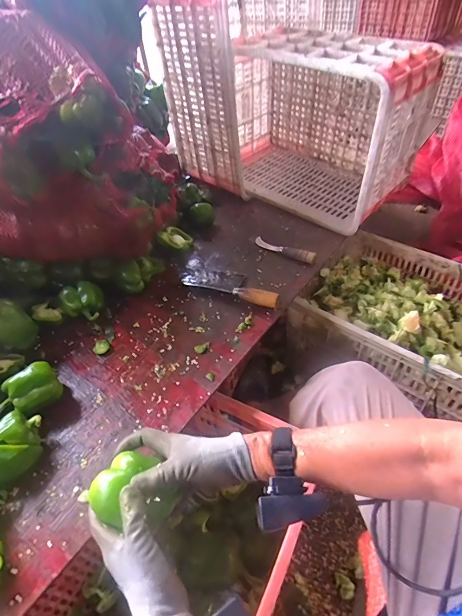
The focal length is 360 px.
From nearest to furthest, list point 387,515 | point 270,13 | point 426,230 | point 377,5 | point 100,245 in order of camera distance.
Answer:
point 387,515 < point 100,245 < point 270,13 < point 426,230 < point 377,5

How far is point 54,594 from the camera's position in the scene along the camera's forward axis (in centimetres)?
61.3

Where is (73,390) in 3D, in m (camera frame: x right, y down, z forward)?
(-0.290, 0.153, 0.666)

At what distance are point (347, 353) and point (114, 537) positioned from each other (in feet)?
2.128

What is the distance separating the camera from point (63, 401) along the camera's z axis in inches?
25.17

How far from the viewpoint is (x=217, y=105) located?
0.962 metres

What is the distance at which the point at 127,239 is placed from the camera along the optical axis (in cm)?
76.4

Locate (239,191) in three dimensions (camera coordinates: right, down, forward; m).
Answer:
(0.025, -0.339, 1.054)

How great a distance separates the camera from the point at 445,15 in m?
1.460

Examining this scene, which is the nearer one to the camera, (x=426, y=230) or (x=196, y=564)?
(x=196, y=564)

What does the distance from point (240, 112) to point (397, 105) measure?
0.466 m

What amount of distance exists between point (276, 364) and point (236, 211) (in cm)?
45.3

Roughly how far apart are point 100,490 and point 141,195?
23.77 inches

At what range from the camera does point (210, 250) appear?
0.926m

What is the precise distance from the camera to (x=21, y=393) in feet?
1.927

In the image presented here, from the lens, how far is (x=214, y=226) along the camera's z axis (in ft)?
3.211

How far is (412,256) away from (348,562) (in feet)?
2.399

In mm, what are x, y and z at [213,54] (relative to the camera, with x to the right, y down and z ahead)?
(-44, -633, 903)

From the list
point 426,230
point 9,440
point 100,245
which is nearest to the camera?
point 9,440

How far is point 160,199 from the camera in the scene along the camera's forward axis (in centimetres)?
83.0

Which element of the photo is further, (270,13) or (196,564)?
(270,13)

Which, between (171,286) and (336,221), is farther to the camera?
(336,221)

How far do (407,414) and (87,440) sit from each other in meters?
0.509
